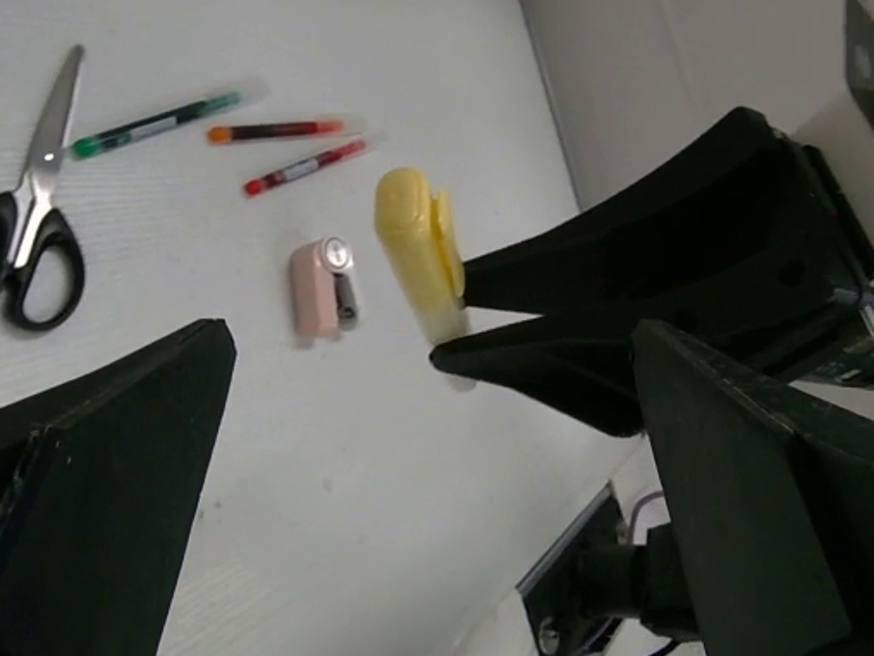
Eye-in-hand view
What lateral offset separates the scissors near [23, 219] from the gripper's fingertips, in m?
Left: 0.201m
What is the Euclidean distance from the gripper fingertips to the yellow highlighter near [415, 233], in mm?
33mm
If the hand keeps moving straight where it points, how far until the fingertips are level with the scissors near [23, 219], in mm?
134mm
